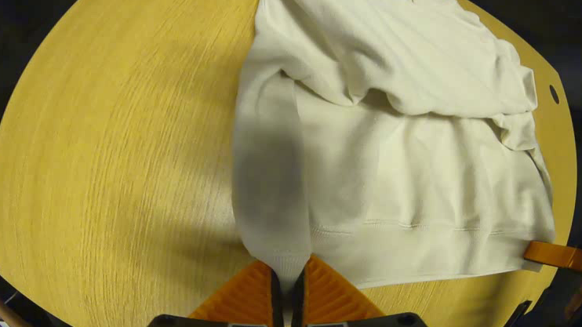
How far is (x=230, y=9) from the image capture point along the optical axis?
0.163 metres

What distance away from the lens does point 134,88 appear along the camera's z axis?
15.2 cm

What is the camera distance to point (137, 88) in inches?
5.98

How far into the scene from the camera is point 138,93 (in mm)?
152

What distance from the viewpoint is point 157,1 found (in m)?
0.152
